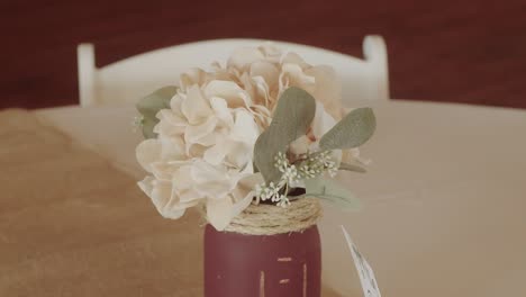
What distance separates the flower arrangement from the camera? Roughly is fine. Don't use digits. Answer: forty-five inches
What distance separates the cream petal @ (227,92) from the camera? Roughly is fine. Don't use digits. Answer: forty-five inches
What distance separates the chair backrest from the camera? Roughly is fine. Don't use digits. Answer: eighty-four inches
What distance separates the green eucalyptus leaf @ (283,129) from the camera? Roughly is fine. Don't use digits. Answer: forty-five inches
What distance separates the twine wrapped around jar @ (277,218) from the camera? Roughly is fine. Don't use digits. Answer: forty-six inches
